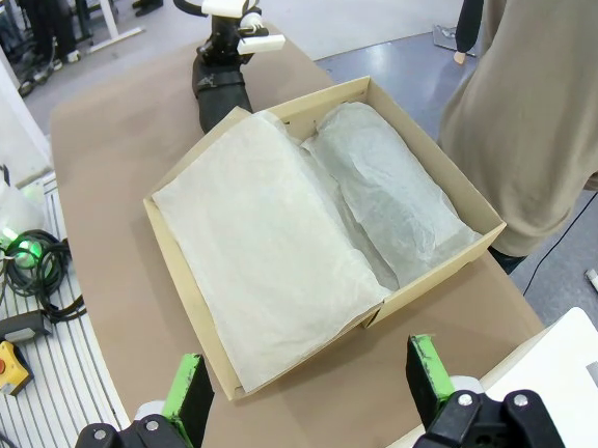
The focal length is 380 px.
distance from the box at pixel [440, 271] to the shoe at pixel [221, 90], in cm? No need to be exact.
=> 44 centimetres
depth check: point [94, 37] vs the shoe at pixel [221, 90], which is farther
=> point [94, 37]
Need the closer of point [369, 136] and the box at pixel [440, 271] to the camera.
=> the box at pixel [440, 271]
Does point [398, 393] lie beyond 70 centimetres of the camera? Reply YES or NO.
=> NO
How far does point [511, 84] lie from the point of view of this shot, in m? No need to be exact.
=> 0.43 metres
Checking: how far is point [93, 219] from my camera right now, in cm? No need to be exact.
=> 62 centimetres
